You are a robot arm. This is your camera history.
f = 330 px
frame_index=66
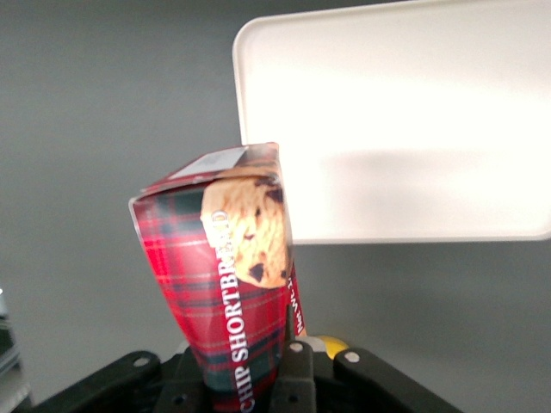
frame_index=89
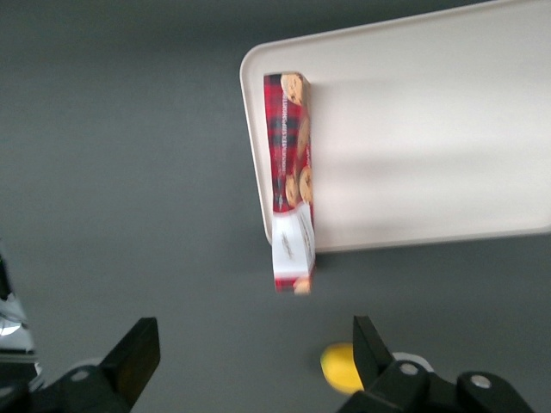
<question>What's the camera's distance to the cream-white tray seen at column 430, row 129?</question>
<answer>About 36.6 centimetres</answer>
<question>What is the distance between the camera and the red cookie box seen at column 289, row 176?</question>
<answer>About 32.3 centimetres</answer>
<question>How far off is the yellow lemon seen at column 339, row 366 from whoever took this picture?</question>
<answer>About 43.9 centimetres</answer>
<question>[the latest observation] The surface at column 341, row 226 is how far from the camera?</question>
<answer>About 41.0 centimetres</answer>
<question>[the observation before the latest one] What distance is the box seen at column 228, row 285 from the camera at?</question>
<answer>About 8.2 centimetres</answer>
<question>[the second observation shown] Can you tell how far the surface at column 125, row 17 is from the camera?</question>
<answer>About 37.5 centimetres</answer>
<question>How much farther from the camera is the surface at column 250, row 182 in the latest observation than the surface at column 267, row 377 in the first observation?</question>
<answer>31.2 centimetres</answer>
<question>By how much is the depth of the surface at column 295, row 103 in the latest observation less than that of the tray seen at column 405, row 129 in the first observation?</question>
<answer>8.8 centimetres</answer>
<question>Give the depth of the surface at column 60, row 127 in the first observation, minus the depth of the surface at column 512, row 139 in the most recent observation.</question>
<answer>9.2 centimetres</answer>
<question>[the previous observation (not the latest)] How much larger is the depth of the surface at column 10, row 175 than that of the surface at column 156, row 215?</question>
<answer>About 40.8 centimetres</answer>
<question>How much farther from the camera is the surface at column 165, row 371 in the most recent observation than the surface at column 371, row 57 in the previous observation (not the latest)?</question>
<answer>13.2 centimetres</answer>
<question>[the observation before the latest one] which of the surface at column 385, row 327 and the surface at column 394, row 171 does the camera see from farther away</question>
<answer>The surface at column 385, row 327</answer>
